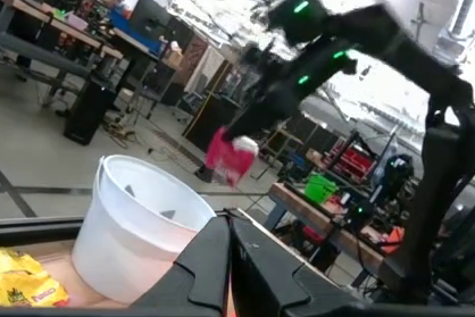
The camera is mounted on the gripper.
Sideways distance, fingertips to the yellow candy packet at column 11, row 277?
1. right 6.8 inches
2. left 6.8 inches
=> 2
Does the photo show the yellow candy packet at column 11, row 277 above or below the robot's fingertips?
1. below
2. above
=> 1
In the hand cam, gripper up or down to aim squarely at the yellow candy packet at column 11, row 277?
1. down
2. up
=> 1
